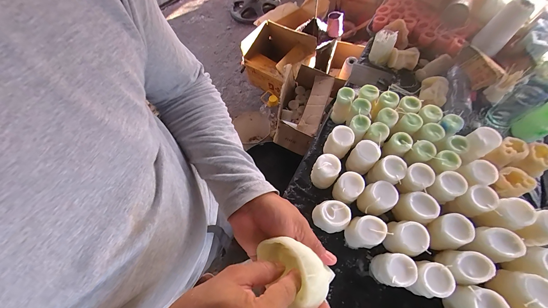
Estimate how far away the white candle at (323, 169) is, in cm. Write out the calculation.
Edge pixels: (334, 155), (316, 187)
Actual span ≈ 9.5 cm
Apparent span = √((334 − 316)² + (187 − 155)²) = 37 px
Focal length ≈ 230 px
Depth = focal length × actual span / apparent span = 230 × 9.5 / 37 = 59.1 cm
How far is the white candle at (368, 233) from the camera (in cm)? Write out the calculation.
Edge pixels: (343, 232), (387, 232)
Actual span ≈ 10.1 cm
Apparent span = 387 − 343 = 44 px
Depth = focal length × actual span / apparent span = 230 × 10.1 / 44 = 52.8 cm
